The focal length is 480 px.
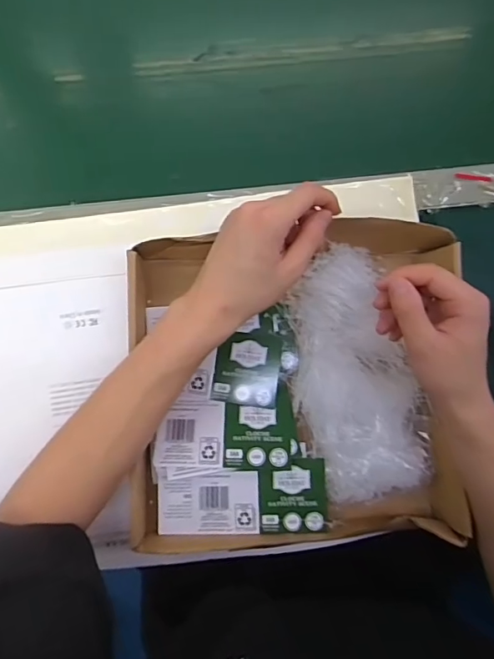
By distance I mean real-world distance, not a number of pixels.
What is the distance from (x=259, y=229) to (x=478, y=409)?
8.76 inches

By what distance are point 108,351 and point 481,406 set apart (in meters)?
0.343

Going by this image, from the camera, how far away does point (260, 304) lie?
38.8 cm

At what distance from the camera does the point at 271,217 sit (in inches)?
13.99

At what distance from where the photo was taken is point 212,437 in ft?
1.491

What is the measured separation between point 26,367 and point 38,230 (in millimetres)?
139

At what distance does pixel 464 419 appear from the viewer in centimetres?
37.6

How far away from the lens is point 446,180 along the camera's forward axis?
0.509 meters

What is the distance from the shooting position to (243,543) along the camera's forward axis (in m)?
0.447

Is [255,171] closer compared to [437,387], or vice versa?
[437,387]

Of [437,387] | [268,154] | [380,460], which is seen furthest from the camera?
[268,154]

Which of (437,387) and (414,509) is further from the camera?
(414,509)

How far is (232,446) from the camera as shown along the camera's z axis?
17.75 inches

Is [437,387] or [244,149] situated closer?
[437,387]

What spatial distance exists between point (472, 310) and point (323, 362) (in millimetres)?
140

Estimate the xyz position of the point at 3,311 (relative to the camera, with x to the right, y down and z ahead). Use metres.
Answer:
(-0.245, -0.018, 0.484)

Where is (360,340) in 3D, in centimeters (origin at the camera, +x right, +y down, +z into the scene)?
(10.9, 1.1, 46.4)

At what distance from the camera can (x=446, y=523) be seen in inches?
17.84

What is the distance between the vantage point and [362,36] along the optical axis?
549mm

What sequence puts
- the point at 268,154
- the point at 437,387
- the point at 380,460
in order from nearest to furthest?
the point at 437,387
the point at 380,460
the point at 268,154

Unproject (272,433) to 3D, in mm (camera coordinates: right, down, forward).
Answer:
(24, 99, 456)

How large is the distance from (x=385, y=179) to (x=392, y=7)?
189mm

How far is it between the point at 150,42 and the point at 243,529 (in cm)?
64.4
